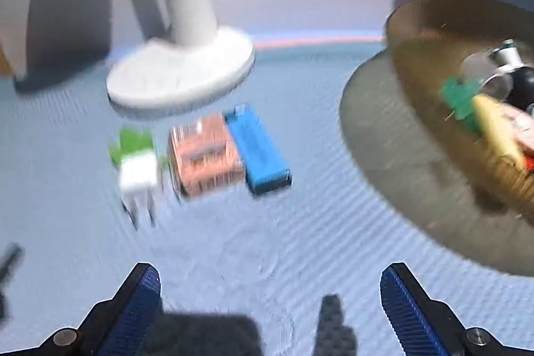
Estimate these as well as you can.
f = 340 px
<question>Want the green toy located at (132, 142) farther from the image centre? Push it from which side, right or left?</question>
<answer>Right</answer>
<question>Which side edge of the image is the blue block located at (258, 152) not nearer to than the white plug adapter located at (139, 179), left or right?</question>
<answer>Left</answer>
